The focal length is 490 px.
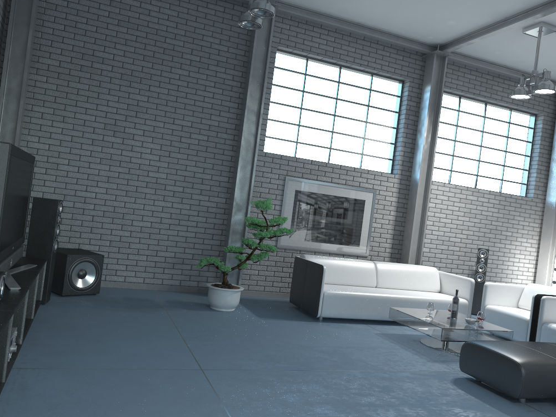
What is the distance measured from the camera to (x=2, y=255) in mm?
3170

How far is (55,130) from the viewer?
591 centimetres

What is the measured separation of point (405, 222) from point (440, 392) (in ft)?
13.3

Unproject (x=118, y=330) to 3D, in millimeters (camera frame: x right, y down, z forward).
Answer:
(-1394, 1068, 4303)

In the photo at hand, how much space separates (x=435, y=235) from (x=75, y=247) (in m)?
5.35

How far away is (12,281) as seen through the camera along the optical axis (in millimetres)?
3348

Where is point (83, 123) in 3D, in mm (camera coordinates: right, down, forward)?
(-2374, -1036, 6013)

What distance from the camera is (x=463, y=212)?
8.10 metres

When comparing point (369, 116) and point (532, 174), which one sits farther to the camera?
point (532, 174)

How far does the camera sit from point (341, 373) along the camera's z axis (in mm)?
3925

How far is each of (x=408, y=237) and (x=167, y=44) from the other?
172 inches

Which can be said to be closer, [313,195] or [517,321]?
[517,321]

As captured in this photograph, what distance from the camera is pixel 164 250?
6.41 meters

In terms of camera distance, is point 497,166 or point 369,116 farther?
point 497,166

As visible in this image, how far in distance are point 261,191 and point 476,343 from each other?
3578 mm

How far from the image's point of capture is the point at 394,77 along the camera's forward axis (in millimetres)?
7683

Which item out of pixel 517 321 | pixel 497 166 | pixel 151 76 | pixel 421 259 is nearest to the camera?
pixel 517 321

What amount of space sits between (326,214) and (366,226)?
2.28ft

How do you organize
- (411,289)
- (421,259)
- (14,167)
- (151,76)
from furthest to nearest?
1. (421,259)
2. (411,289)
3. (151,76)
4. (14,167)

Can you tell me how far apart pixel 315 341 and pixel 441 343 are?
1558 mm

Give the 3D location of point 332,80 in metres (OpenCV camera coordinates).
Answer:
(0.82, -1.91, 7.37)

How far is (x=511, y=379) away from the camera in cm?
373

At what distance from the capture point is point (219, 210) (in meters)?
6.65
